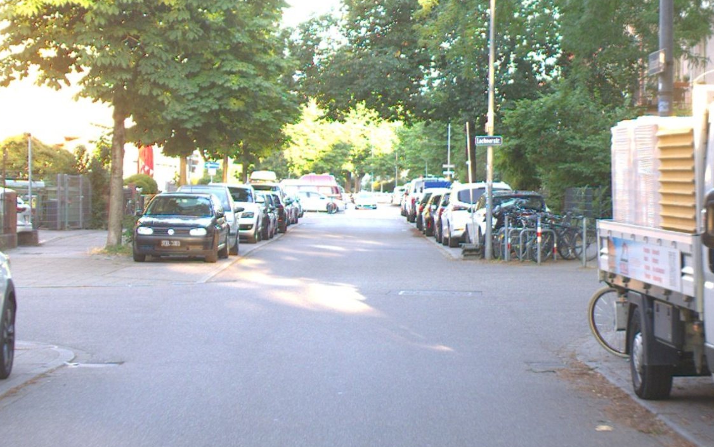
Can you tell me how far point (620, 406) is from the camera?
16.1m

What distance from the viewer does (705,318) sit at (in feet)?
48.4

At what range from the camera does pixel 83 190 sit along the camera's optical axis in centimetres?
6668

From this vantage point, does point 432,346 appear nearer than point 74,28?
Yes

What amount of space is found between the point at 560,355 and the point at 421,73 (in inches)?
2060

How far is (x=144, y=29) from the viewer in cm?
4599

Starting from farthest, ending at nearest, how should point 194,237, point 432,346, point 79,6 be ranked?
point 79,6, point 194,237, point 432,346

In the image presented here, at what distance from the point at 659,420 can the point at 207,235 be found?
98.1 ft

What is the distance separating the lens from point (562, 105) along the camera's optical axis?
210 ft

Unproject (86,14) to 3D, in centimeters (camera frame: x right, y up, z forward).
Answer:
(-571, 437, 4591)

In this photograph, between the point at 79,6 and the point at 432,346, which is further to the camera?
the point at 79,6

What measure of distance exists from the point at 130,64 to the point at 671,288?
30.8 metres

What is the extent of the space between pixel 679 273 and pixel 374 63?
188ft

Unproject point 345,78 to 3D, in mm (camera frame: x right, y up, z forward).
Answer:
(-398, 4928, 74226)

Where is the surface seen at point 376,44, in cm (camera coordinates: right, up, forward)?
(67, 625, 7660)

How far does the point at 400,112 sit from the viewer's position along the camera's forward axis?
72.7 m

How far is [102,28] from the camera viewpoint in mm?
45197

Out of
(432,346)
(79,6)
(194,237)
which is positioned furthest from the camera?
(79,6)

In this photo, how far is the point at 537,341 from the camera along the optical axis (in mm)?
22867

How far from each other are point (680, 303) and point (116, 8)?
30961 mm

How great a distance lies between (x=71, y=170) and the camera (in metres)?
70.0

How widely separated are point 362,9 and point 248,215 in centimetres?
2914

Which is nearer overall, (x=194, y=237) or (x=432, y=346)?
(x=432, y=346)
